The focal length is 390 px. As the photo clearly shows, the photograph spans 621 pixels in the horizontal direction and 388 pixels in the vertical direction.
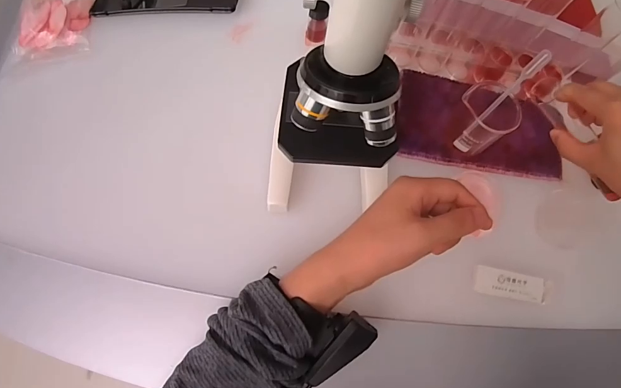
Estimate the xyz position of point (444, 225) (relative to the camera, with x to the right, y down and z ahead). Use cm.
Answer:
(9.3, 2.2, 25.9)

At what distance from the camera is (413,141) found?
1.252ft

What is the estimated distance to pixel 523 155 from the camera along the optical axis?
1.259 ft

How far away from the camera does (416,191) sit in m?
0.275

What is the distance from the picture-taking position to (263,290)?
0.899ft

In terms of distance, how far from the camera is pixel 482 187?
0.374 m

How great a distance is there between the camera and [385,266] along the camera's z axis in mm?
263

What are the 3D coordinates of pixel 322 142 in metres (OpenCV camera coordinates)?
(0.008, -0.036, 0.271)

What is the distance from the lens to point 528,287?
0.335 metres

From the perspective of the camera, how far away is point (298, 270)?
28.0cm

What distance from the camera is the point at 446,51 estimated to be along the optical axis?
1.268 feet

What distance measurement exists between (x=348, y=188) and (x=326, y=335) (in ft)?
0.470

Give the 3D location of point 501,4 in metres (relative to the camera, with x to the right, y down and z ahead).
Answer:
(0.168, -0.183, 0.300)
